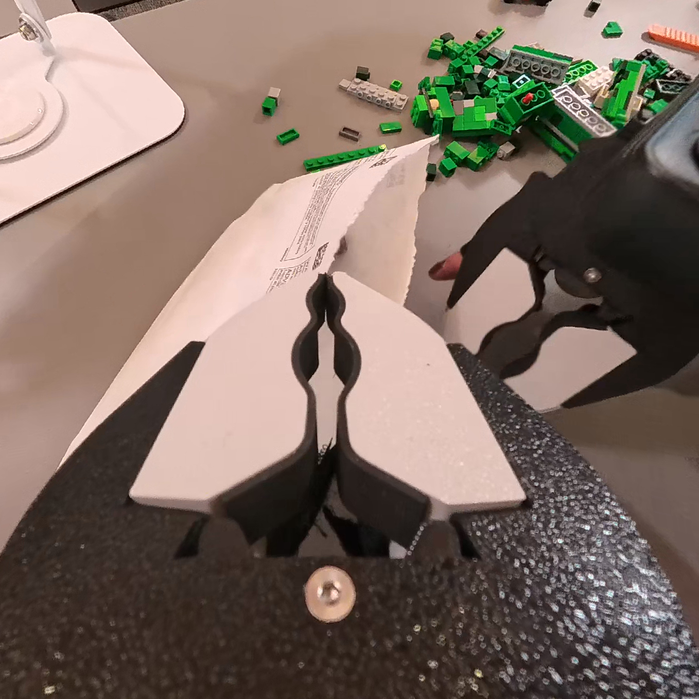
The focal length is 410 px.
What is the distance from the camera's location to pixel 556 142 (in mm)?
312

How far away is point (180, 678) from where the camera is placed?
0.151ft

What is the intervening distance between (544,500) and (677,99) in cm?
11.9

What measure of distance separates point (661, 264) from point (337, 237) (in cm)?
10.7

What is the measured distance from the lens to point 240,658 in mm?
48

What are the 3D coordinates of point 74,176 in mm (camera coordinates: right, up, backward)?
(-192, 121, -266)

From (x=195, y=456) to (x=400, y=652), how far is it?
41 millimetres

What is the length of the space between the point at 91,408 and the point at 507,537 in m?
0.23

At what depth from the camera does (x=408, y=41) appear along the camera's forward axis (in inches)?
13.57

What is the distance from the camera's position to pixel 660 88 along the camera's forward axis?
339mm

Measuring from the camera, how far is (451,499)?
0.223 ft

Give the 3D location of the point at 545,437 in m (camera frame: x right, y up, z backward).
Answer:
(0.035, -0.015, -0.079)

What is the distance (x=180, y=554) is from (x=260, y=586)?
0.047 feet

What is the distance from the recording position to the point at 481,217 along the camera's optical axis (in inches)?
11.61

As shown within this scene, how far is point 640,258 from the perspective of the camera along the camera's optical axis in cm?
9.3

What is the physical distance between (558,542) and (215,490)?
51 millimetres

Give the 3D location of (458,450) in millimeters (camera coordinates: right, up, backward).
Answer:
(19, -17, -75)

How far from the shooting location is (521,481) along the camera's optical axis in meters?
0.07
